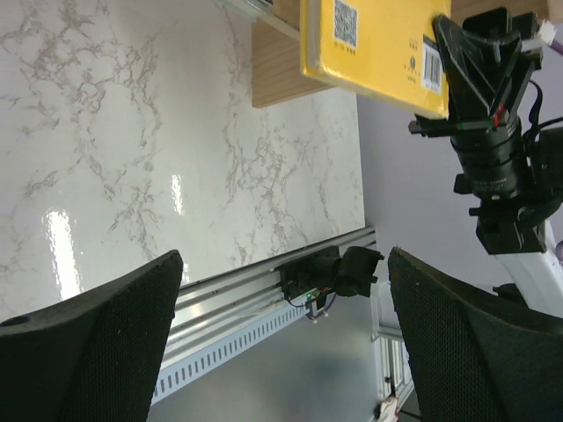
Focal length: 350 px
The z-distance from the camera to point [407, 49] is 8.1 inches.
The camera is separated from point [289, 299] by 25.7 inches.
When point [450, 360] and point [463, 62] are compared by camera distance, the farther is point [463, 62].
The depth at point [149, 240] is 17.6 inches.
The depth of point [79, 58] is 15.2 inches.
Looking through the camera, point [390, 122] is about 34.5 inches away.
The 3D distance between point [289, 299] and point [407, 49] comes to 20.5 inches.
The segment joining point [390, 122] and point [79, 58] has a length of 27.6 inches.
